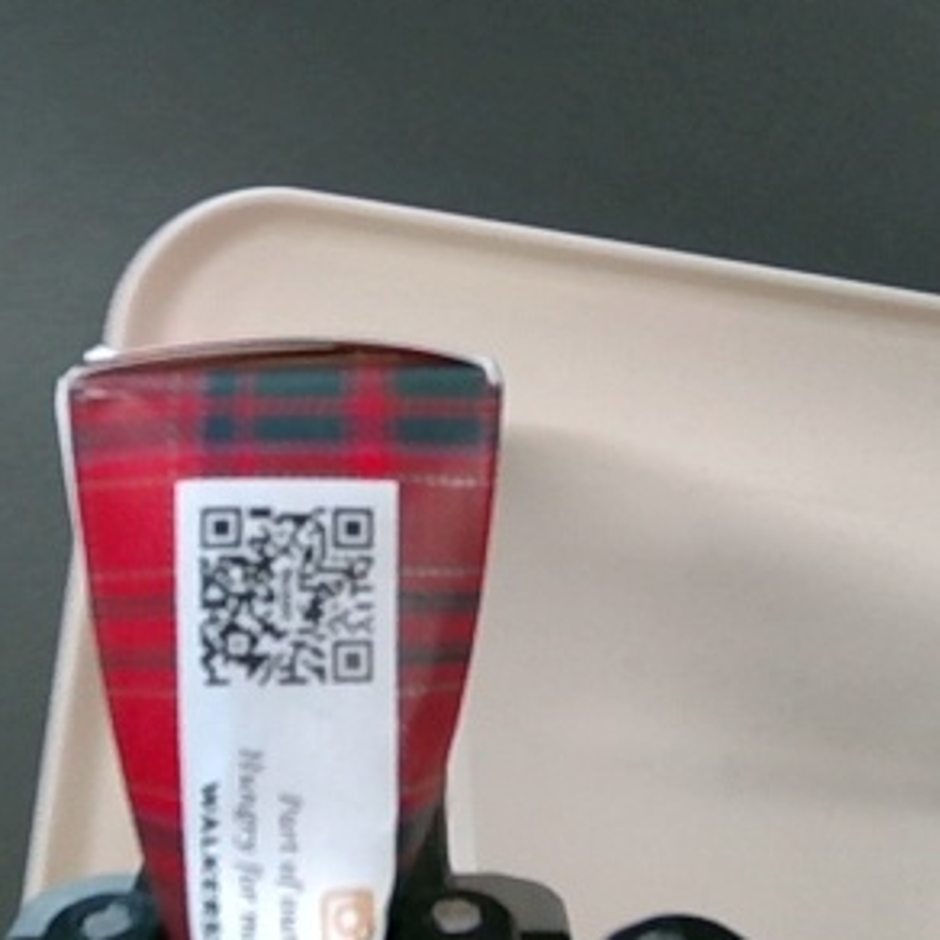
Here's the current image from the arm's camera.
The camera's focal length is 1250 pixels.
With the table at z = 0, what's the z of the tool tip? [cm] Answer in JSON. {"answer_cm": 10.9}
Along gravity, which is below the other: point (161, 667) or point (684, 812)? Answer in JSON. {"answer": "point (684, 812)"}
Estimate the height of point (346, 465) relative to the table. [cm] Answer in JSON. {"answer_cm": 16.2}
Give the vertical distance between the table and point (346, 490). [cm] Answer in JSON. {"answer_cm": 16.3}
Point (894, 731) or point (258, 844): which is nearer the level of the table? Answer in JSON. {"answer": "point (894, 731)"}
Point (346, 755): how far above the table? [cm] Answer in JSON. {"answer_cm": 16.4}
